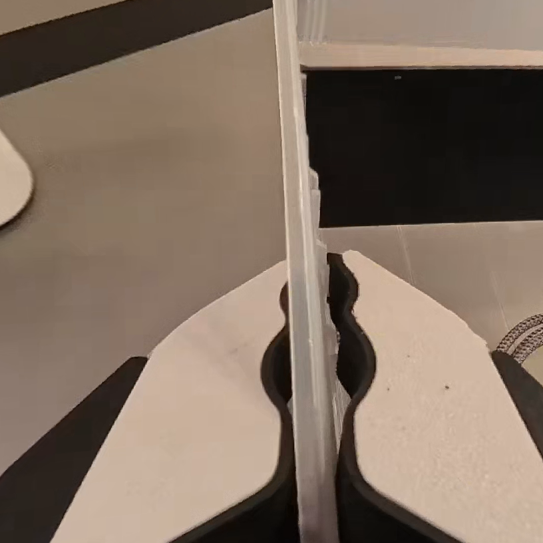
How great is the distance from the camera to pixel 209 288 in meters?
0.268

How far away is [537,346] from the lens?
0.191 meters

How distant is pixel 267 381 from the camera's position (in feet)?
0.296

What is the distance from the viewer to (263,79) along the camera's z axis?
0.356 metres

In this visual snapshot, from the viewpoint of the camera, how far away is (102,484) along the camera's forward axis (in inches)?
2.82

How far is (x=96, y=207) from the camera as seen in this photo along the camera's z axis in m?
0.286

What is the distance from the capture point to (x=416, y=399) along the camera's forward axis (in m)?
0.081

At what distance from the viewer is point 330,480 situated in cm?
8.9

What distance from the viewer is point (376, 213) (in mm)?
219
